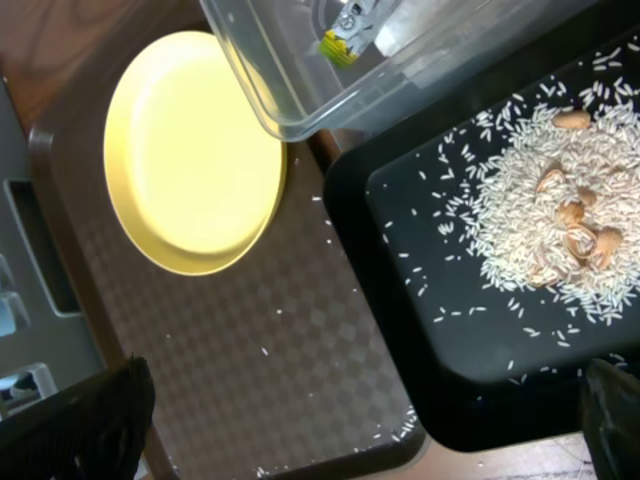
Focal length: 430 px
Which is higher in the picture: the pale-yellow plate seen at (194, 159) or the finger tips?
the pale-yellow plate seen at (194, 159)
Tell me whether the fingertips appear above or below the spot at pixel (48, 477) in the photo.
above
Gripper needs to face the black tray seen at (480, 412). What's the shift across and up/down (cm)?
right 7 and down 14
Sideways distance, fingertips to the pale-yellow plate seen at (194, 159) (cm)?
left 14
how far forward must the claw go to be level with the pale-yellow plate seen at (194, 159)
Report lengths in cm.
27
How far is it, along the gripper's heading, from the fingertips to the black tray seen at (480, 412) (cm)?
13
